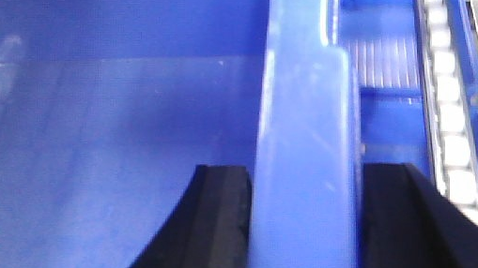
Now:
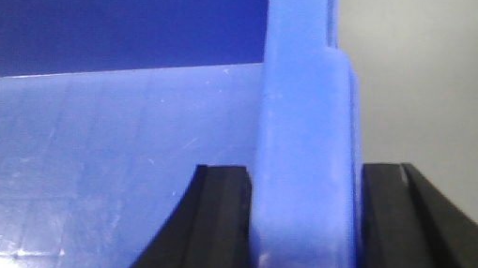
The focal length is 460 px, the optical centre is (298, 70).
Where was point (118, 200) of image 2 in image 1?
[133, 221]
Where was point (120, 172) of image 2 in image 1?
[135, 191]
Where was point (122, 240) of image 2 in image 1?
out of view
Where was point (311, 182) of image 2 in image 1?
moved
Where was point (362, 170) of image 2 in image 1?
on the gripper
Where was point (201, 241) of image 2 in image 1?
on the gripper
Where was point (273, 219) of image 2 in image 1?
moved
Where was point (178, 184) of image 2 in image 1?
hidden
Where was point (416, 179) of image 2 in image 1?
on the gripper
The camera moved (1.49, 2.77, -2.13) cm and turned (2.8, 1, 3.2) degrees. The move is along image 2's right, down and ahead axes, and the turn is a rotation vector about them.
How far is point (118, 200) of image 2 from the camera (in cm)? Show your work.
In image 1: (133, 221)
Lens distortion: small
Corrected for the turn = (133, 221) rotated by (-2.8, -1, -3.2) degrees = (130, 257)
Disparity in y = 257 − 200 = 57 px
Pixels from centre = 257 − 70 = 187 px
Depth = (focal length × move down − pixels from centre × move ahead) ÷ disparity = (460 × 2.77 − 187 × (-2.13)) ÷ 57 = (1274.2 − (-398.31)) ÷ 57 = 1672.51 ÷ 57 = 29.3 cm
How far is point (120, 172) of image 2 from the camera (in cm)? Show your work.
In image 1: (135, 191)
Lens distortion: small
Corrected for the turn = (135, 191) rotated by (-2.8, -1, -3.2) degrees = (131, 226)
Disparity in y = 226 − 172 = 54 px
Pixels from centre = 226 − 70 = 156 px
Depth = (focal length × move down − pixels from centre × move ahead) ÷ disparity = (460 × 2.77 − 156 × (-2.13)) ÷ 54 = (1274.2 − (-332.28)) ÷ 54 = 1606.48 ÷ 54 = 29.7 cm
